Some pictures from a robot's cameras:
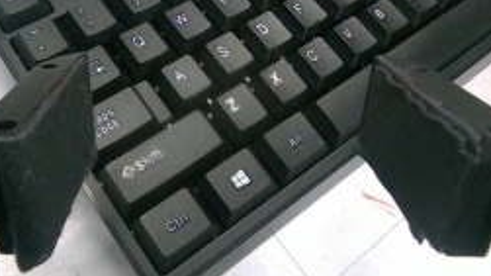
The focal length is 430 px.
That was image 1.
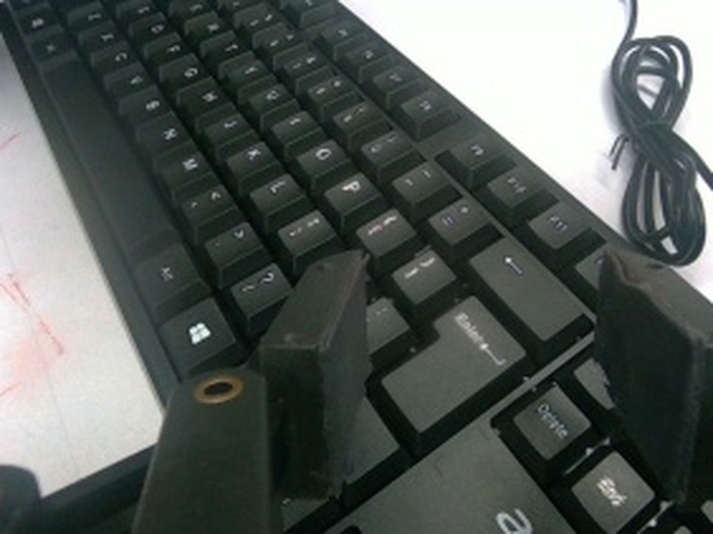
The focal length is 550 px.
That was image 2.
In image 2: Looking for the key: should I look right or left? Right.
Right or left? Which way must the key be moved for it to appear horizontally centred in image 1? Right.
